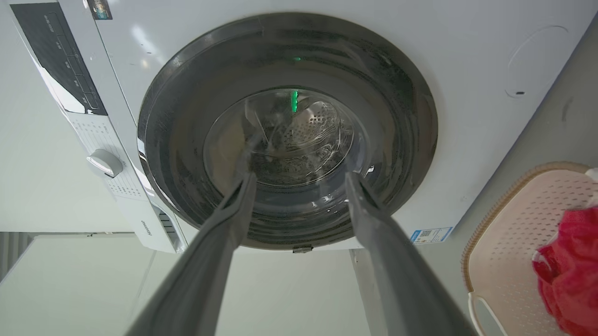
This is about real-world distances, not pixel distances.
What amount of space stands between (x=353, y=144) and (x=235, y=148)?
22.2cm

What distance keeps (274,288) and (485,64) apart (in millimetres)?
1383

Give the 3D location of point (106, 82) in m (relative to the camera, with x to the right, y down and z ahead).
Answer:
(-0.288, -0.125, 0.339)

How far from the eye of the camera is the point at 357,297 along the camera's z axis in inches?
52.60

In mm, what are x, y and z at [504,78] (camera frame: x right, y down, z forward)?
(350, -147, 376)

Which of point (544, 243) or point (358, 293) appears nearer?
point (544, 243)

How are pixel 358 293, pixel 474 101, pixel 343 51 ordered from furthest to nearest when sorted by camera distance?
pixel 358 293 → pixel 474 101 → pixel 343 51

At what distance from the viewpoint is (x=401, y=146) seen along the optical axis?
39.0 cm

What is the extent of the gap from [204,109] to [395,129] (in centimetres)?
29.3

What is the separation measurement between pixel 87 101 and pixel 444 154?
64.5cm

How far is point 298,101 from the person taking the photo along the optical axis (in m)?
0.383

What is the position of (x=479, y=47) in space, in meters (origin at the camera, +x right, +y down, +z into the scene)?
(0.276, -0.179, 0.340)

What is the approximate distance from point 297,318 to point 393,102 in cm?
133.7

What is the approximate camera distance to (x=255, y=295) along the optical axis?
1308 mm

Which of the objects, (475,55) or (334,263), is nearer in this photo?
(475,55)

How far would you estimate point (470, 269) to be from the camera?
0.439m

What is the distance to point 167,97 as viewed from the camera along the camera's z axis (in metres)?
0.291

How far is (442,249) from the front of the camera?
2.280 ft

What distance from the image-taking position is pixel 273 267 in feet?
4.573

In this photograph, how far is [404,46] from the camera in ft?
1.064

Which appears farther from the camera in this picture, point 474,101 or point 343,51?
point 474,101

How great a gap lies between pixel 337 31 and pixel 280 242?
437mm

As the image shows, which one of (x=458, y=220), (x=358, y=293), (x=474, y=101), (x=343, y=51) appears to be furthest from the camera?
(x=358, y=293)
